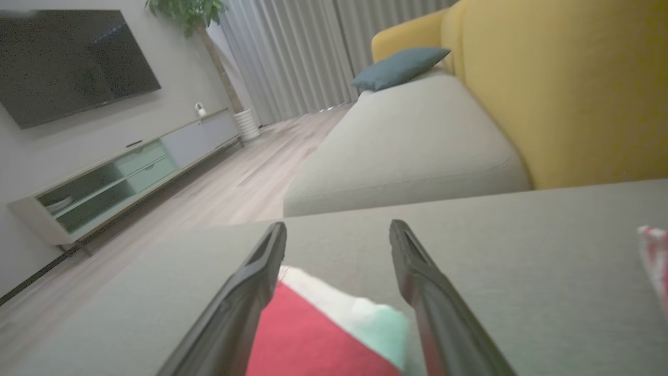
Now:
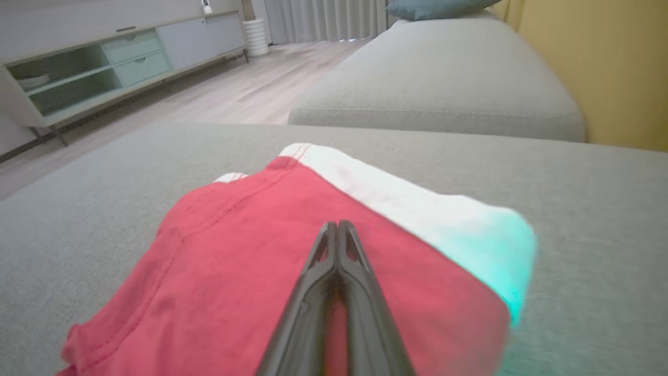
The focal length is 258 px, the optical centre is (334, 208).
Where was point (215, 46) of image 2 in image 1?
[212, 140]
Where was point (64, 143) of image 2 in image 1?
[88, 253]
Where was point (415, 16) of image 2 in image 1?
[376, 87]
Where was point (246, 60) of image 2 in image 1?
[241, 145]
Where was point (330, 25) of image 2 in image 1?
[309, 100]
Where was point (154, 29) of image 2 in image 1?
[158, 139]
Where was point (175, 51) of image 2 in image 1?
[178, 153]
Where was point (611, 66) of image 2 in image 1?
[528, 116]
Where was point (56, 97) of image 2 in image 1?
[79, 215]
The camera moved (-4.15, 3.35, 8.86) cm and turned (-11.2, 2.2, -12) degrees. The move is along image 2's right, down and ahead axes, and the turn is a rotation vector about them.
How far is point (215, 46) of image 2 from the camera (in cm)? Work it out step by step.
Same point in image 1: (212, 140)
Lens distortion: small
Without the rotation = (212, 140) rotated by (11.2, -2.2, 12) degrees = (213, 52)
Shift in y = 52 - 46 = 6 px, too small to triangulate
Depth by eye: about 238.7 cm
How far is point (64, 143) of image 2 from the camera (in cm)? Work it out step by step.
Same point in image 1: (88, 253)
Lens distortion: too large to triangulate
Depth by eye: about 152.6 cm
